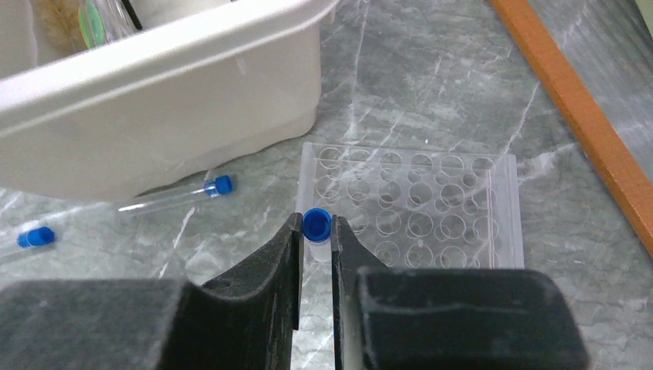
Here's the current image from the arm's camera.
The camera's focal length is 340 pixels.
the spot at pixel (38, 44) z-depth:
24.1 cm.
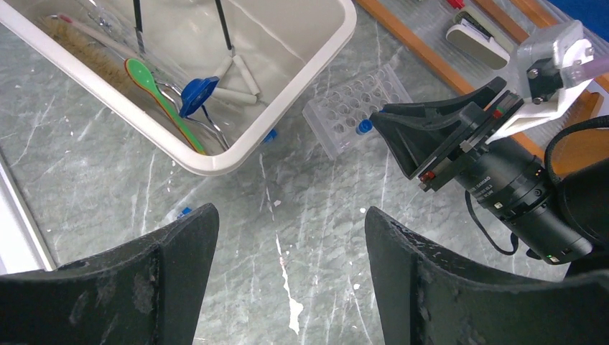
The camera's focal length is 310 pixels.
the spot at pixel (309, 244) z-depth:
37.8 cm.
